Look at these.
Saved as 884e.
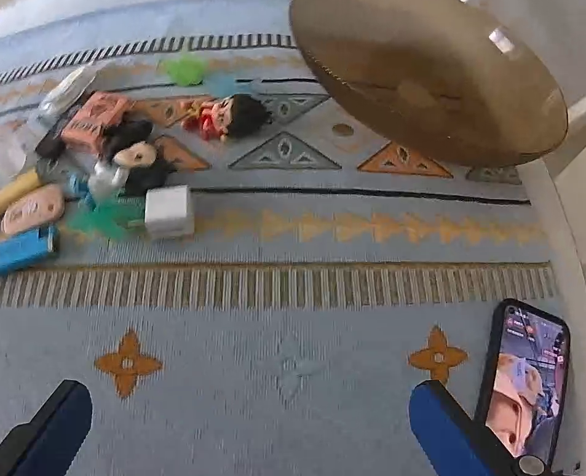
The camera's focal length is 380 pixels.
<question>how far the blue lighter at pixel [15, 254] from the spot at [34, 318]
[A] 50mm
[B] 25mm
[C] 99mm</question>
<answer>[A] 50mm</answer>
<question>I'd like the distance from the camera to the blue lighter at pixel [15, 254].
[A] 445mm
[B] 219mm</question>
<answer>[B] 219mm</answer>
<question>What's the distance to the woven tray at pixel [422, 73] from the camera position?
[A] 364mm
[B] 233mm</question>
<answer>[A] 364mm</answer>
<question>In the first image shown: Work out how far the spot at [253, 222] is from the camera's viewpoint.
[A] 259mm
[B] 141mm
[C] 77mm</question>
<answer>[A] 259mm</answer>
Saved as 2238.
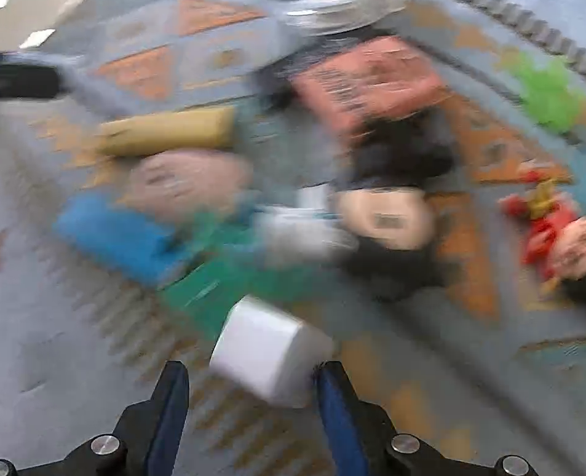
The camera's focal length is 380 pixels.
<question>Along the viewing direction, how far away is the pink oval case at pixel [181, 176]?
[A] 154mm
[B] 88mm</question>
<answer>[A] 154mm</answer>
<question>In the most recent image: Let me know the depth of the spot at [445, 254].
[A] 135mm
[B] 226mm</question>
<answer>[A] 135mm</answer>
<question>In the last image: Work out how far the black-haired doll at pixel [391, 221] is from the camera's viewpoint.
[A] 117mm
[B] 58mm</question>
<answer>[A] 117mm</answer>
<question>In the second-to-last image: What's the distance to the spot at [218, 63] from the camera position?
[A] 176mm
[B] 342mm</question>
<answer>[B] 342mm</answer>
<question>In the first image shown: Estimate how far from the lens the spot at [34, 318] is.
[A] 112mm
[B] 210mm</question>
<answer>[B] 210mm</answer>
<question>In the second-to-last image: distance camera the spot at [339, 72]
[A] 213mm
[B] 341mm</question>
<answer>[B] 341mm</answer>
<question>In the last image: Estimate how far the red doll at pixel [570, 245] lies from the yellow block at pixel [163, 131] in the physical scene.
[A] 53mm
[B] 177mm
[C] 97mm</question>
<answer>[B] 177mm</answer>
